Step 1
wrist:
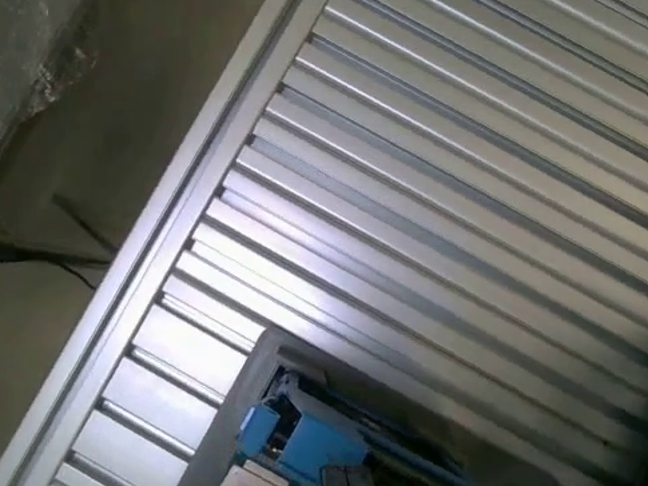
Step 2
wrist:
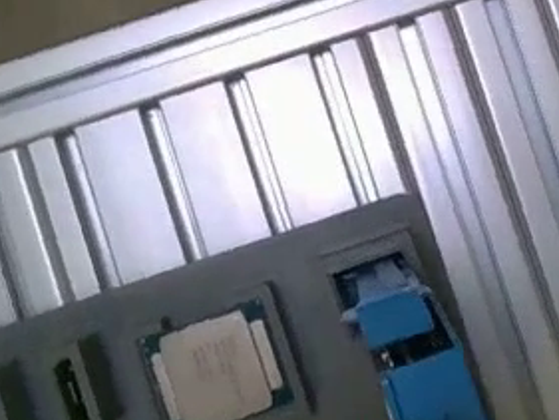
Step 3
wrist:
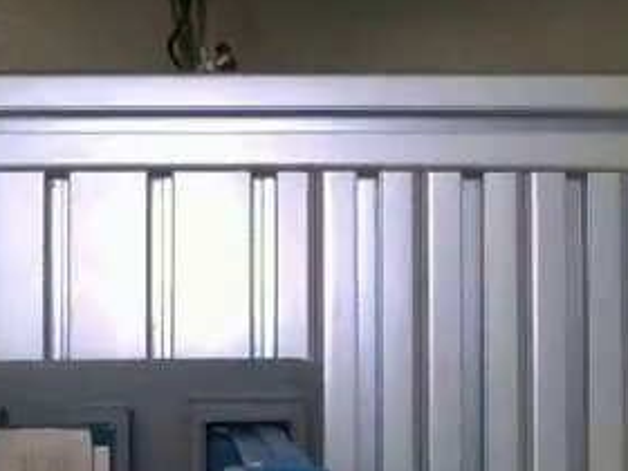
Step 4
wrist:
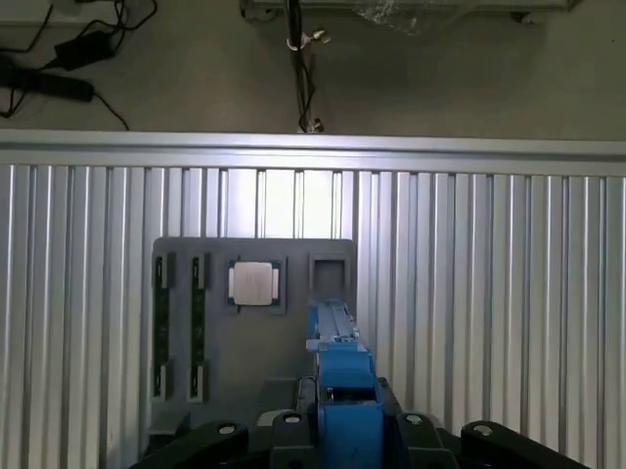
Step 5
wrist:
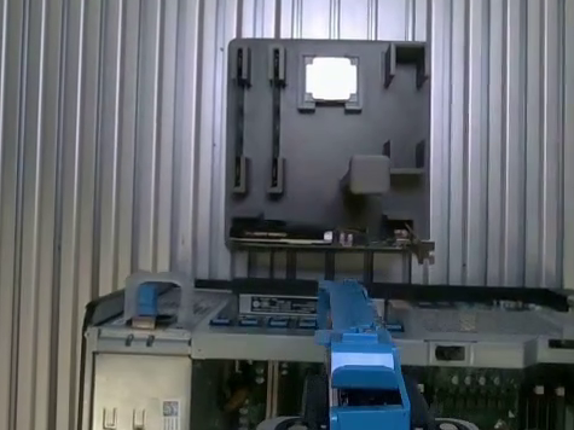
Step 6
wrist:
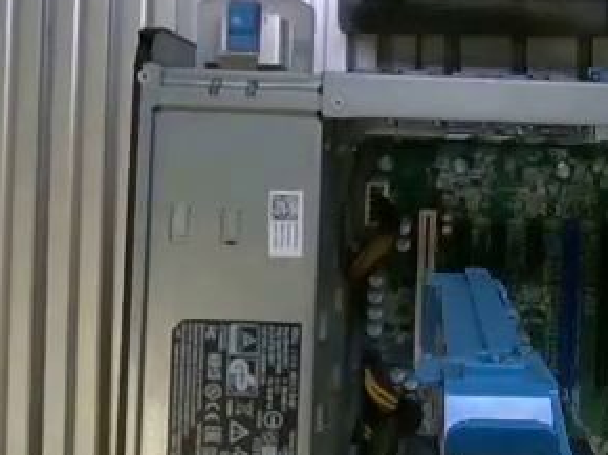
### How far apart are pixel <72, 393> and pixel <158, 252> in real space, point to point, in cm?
22

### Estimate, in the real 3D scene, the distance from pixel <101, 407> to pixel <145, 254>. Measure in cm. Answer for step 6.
22

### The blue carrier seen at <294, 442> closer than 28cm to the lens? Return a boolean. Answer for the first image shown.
True

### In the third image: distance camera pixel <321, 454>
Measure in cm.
33

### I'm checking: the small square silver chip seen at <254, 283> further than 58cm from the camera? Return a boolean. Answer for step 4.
False

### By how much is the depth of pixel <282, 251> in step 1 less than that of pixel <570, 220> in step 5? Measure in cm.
12

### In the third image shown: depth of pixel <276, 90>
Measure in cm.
35

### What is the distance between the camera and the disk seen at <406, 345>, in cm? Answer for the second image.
19

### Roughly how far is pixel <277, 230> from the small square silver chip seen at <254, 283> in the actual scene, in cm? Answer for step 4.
6

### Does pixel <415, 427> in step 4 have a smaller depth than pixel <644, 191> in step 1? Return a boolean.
True

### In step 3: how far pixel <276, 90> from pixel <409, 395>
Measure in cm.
13

